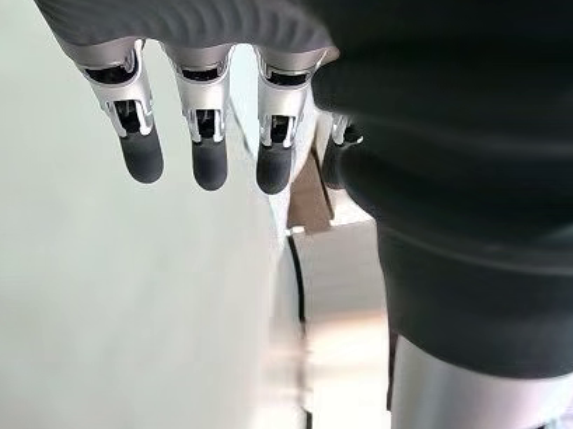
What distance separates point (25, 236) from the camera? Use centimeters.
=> About 24.8 centimeters.
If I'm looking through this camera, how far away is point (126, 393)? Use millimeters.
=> Roughly 315 millimeters from the viewpoint.
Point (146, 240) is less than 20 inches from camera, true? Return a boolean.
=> true
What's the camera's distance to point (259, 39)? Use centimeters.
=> About 8.7 centimeters from the camera.
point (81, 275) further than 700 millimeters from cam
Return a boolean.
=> false
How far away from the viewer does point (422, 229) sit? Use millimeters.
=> Close to 59 millimeters.
